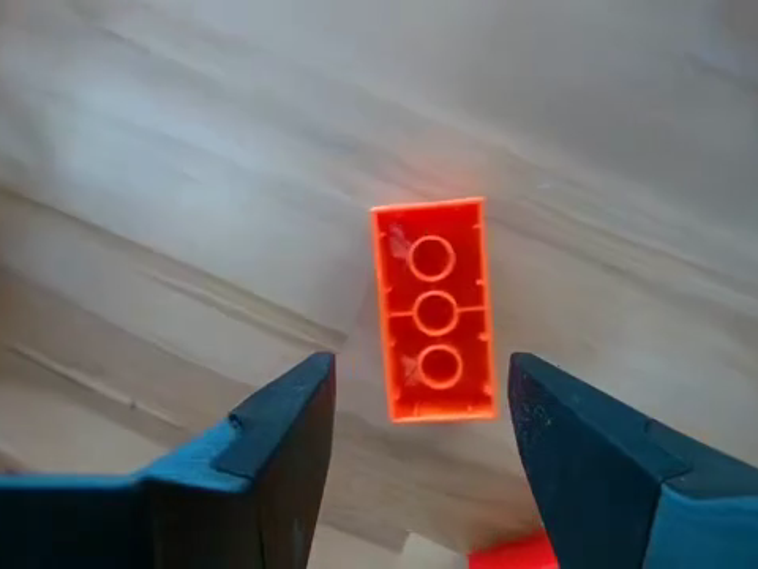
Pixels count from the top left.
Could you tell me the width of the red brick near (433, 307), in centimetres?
3.3 centimetres

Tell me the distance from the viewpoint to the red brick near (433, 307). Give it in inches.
6.1 inches

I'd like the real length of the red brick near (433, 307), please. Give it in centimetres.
6.5 centimetres

